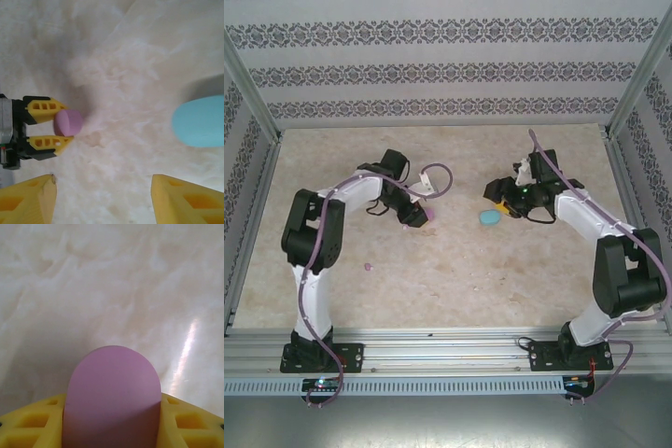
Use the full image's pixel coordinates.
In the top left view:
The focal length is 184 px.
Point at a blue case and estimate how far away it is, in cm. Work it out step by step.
Position in the image: (212, 121)
Opposite edges: (210, 96), (213, 146)
Apparent size = √((213 - 210)² + (146 - 96)²) = 50 px
True size ≈ 4.0 cm
Distance = focal length · true size / apparent size = 184 · 4.0 / 50 = 14.7 cm
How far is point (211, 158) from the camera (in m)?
0.17
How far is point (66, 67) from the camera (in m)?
0.33
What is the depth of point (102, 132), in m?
0.28
